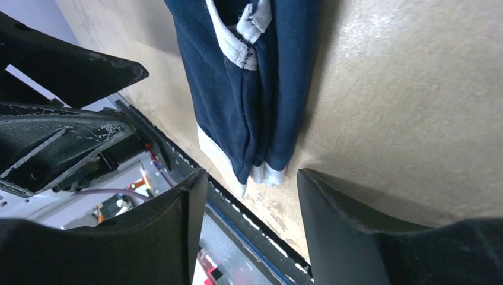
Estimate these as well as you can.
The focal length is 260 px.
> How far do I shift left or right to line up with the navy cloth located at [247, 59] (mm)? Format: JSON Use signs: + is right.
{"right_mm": -2}
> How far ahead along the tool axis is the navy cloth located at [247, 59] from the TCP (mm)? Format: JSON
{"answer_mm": 6}
